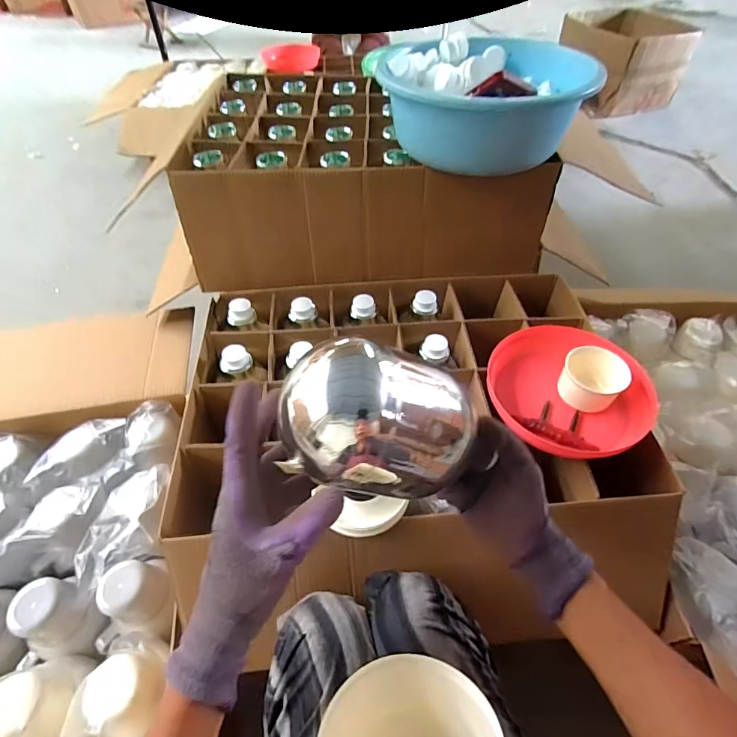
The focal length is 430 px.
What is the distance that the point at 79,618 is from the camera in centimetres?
66.0

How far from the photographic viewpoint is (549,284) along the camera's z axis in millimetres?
887

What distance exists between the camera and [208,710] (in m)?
0.258

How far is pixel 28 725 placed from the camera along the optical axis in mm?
547

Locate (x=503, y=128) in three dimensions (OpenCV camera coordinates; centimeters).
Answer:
(20.3, -36.1, 64.6)

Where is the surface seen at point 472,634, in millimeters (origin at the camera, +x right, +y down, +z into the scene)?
(106, 270, 436)

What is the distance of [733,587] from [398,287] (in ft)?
2.237

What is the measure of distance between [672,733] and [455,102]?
2.448 ft

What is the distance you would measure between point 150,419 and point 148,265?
3.197 feet

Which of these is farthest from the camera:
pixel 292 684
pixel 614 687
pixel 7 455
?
pixel 7 455

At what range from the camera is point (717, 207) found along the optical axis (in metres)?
1.550

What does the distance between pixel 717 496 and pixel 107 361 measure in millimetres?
1306

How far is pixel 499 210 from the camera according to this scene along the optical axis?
0.766m

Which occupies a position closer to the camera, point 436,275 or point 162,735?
point 162,735

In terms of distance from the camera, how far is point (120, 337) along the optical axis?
1.095 metres

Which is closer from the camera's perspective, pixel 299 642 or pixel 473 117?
pixel 299 642

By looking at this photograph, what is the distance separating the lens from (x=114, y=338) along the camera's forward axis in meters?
1.082

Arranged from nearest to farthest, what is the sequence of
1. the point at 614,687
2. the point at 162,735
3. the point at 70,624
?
the point at 162,735
the point at 614,687
the point at 70,624

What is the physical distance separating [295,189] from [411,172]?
0.204 metres

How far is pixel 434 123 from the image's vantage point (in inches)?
27.04

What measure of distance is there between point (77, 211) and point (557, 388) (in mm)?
1866

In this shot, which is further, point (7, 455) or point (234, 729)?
point (7, 455)

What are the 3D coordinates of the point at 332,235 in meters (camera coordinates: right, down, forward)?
(-0.066, -0.248, 0.803)
